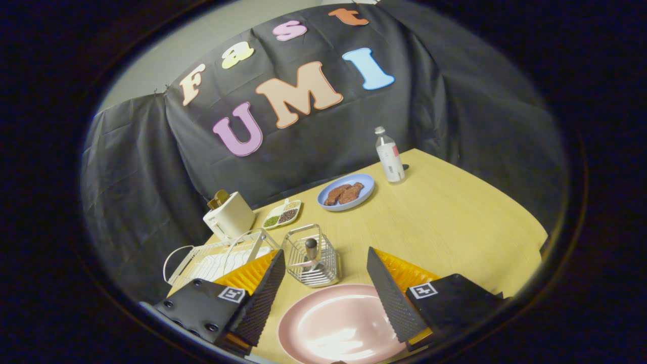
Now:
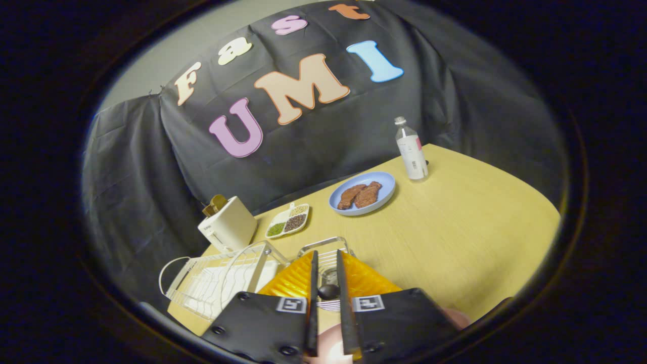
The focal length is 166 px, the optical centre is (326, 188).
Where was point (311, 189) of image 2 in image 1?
[304, 187]
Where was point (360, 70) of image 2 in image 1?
[353, 77]
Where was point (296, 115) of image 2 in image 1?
[293, 120]
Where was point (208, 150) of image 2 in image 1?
[212, 149]
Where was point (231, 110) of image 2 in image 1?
[234, 113]
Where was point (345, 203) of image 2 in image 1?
[331, 201]
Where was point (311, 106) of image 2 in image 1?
[307, 112]
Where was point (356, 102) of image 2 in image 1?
[348, 109]
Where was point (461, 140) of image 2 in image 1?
[447, 145]
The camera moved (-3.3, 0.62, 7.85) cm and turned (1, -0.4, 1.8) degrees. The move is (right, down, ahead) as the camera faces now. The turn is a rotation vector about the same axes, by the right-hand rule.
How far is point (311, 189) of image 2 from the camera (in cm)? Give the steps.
Same point in image 1: (304, 187)
Lens distortion: small
With the camera's turn undone = (304, 187) rotated by (-1, 0.4, -1.8) degrees = (305, 191)
Parallax in x = 305 − 311 = -6 px, too small to triangulate
Depth ≈ 83.7 cm
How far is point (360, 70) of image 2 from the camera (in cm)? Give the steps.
Same point in image 1: (353, 77)
Lens distortion: too large to triangulate
Depth ≈ 51.9 cm
